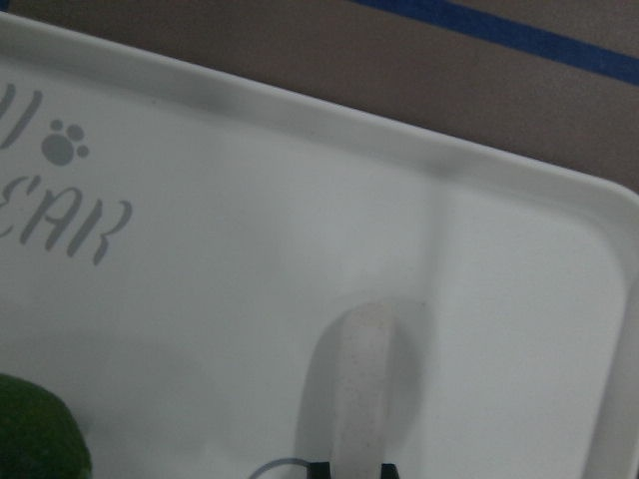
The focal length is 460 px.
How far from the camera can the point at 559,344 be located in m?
0.160

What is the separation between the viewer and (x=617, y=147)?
0.539 ft

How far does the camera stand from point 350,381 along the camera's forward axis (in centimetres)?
13.6

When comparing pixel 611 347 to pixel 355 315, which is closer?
pixel 355 315

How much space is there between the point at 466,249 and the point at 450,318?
24 mm

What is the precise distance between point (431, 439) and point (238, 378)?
0.227 ft

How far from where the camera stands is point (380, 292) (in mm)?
160

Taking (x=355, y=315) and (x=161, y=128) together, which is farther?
(x=161, y=128)

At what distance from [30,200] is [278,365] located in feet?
0.335

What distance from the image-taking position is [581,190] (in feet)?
0.509

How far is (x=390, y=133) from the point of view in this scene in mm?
154

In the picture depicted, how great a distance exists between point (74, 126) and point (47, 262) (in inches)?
1.89

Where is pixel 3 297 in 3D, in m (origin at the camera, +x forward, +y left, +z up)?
(0.157, 0.108, -0.019)

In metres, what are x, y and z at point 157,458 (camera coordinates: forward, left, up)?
(0.156, 0.055, -0.073)

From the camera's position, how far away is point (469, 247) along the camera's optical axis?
0.529 feet

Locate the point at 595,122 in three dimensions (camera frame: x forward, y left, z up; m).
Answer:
(0.165, -0.098, 0.043)

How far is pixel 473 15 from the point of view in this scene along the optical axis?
6.50 inches

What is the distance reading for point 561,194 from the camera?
0.518 ft

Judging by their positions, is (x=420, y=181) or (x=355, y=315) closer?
(x=355, y=315)

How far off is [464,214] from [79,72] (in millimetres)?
142

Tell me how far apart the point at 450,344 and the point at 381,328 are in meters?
0.037
